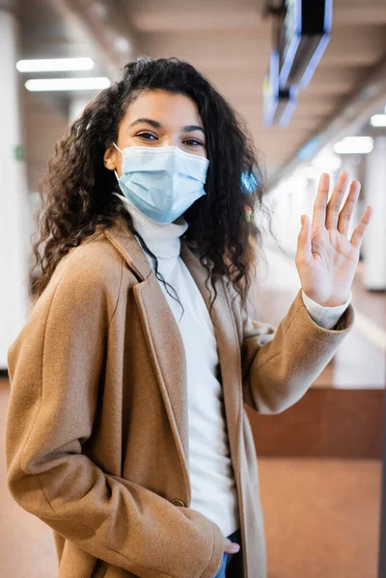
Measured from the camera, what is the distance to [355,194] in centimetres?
116

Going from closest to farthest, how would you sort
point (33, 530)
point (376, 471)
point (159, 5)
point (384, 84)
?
1. point (33, 530)
2. point (376, 471)
3. point (159, 5)
4. point (384, 84)

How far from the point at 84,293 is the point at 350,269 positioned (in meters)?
0.60

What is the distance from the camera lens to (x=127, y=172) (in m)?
1.09

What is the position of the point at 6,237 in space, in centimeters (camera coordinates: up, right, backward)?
(48, -173, -459)

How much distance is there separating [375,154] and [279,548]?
1016cm

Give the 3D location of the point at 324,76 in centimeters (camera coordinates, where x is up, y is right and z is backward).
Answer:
(285, 177, -662)

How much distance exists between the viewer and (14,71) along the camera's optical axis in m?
4.48

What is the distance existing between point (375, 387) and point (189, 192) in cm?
247

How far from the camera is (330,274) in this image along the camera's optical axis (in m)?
1.12

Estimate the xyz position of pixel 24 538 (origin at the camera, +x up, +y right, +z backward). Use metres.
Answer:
(-1.21, -0.81, -2.38)

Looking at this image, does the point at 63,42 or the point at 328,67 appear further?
the point at 328,67

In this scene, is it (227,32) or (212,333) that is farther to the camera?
(227,32)

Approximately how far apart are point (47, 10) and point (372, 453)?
4169 mm

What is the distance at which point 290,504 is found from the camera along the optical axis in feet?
9.02

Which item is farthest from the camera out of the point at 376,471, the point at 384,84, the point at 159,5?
the point at 384,84

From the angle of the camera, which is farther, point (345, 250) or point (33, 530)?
point (33, 530)

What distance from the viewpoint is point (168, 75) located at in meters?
1.06

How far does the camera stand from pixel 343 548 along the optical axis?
2381mm

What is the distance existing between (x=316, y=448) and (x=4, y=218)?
334cm

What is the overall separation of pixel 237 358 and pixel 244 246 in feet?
1.12

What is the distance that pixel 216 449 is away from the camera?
1124mm

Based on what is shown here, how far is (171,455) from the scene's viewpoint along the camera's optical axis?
994 millimetres
